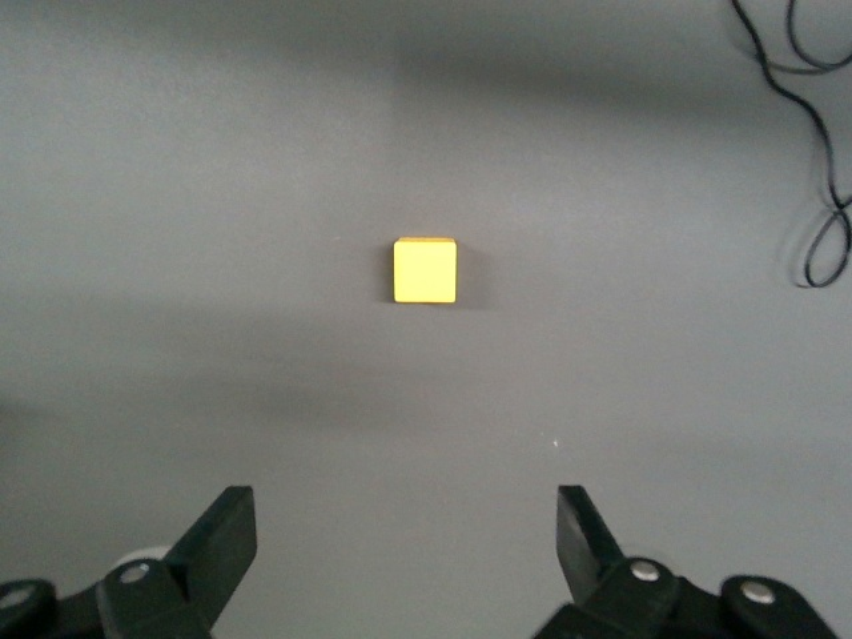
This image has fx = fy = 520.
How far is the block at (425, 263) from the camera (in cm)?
43.2
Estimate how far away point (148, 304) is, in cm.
48.1
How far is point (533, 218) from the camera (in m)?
0.461
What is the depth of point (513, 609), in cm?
54.7
